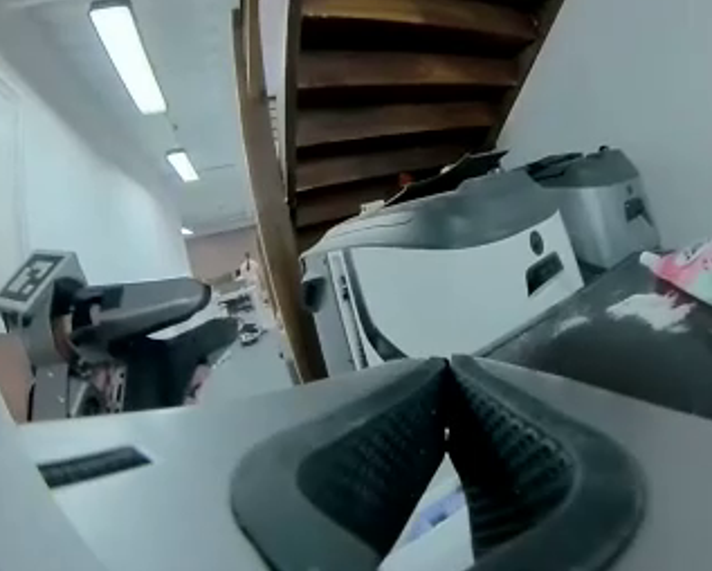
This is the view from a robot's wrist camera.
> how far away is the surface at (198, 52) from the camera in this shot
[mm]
2150
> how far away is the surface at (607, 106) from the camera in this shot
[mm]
1015
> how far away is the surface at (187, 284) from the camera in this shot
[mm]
238
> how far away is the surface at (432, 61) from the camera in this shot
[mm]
1262
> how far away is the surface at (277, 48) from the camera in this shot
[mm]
1050
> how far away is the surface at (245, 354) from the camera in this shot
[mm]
4461
